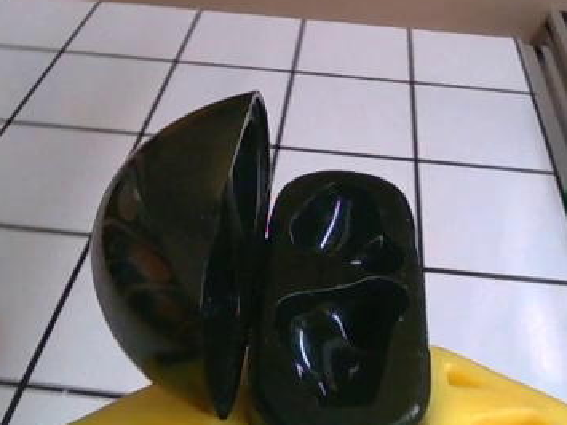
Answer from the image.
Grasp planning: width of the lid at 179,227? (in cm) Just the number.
2.1

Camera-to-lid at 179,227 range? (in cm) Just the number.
6.5

